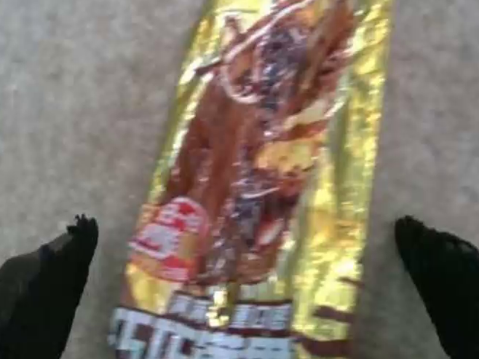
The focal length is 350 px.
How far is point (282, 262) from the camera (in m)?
0.11
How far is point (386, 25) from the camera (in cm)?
11.3
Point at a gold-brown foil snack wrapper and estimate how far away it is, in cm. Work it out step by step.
Position in the image: (260, 210)
Edge pixels: (147, 197), (365, 226)
Span in the image = √((365 − 147)² + (226 − 197)²) = 220 px
Real span ≈ 6.9 cm
Distance = focal length × real span / span in the image = 350 × 6.9 / 220 = 11.0 cm
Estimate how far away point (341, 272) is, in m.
0.10
